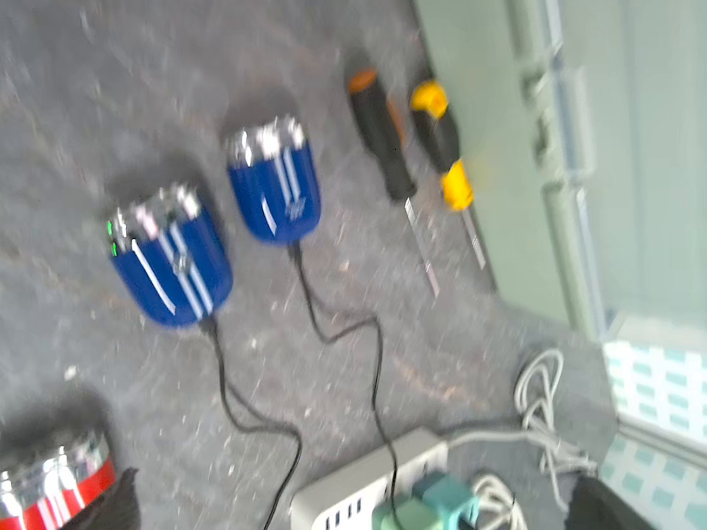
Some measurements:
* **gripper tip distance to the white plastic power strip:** 262 mm
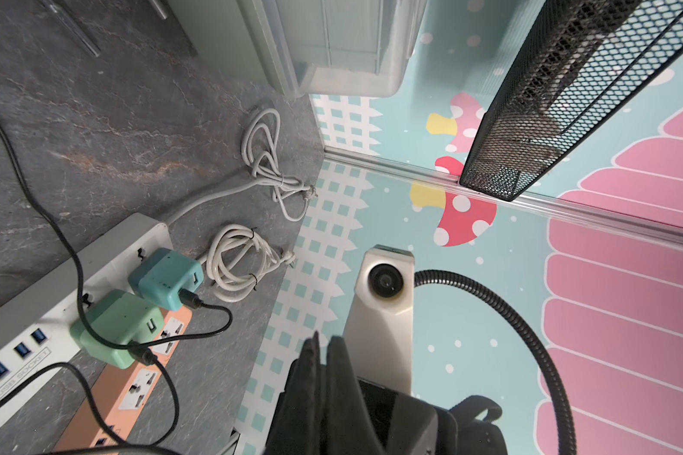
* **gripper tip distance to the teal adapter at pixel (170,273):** 205 mm
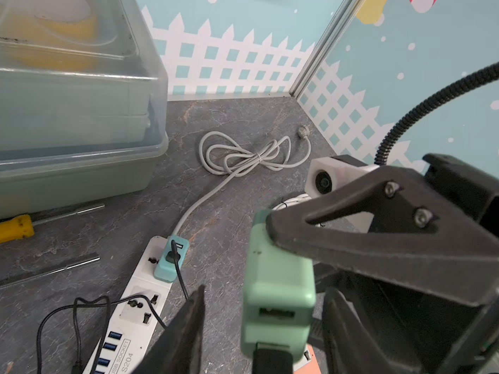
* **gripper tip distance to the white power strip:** 247 mm
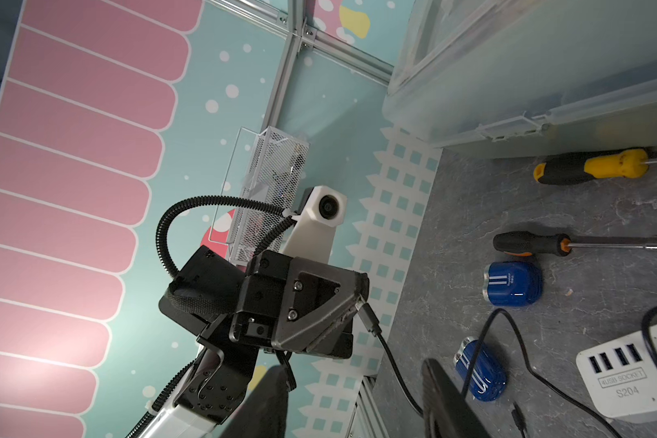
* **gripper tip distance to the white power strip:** 256 mm
